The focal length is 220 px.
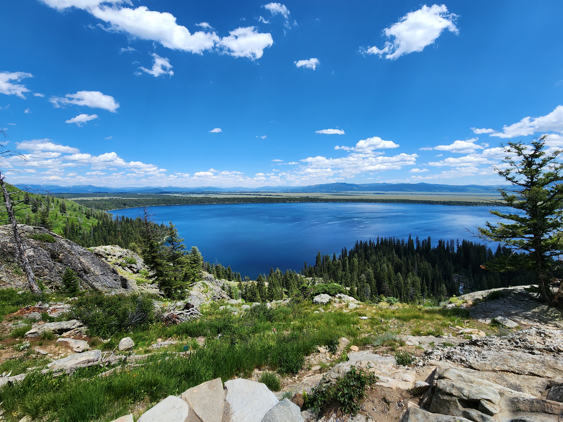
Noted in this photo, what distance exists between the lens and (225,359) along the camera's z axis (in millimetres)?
6227

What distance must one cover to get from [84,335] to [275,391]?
8582 mm

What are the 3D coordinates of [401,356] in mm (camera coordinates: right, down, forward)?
(3462, 4194, 6227)

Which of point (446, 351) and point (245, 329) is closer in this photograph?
point (446, 351)

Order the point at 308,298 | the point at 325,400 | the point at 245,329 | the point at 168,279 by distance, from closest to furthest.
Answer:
the point at 325,400 < the point at 245,329 < the point at 308,298 < the point at 168,279

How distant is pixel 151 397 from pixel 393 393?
5.11 m

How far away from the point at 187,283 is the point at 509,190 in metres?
25.9

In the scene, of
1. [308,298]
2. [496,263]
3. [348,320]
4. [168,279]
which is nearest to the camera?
[348,320]

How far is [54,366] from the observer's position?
18.3 ft

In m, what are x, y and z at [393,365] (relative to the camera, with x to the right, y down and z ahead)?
(3.09, 4.28, 5.97)

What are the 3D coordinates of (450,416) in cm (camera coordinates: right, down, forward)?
(253, 308, 323)

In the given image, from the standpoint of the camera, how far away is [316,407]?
422cm

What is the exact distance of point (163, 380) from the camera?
4.88m

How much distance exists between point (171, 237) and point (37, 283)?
412 inches

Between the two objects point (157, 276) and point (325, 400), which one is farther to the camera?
point (157, 276)

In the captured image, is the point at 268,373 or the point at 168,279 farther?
the point at 168,279

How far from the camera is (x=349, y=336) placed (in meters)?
8.80

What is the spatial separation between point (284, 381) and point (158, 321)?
8490 mm

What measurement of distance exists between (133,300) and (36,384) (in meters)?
9.29

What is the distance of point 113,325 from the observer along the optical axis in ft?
31.7

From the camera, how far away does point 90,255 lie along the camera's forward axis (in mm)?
21641

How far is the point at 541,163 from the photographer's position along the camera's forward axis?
1123 cm

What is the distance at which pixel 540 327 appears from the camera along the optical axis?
8.82 meters
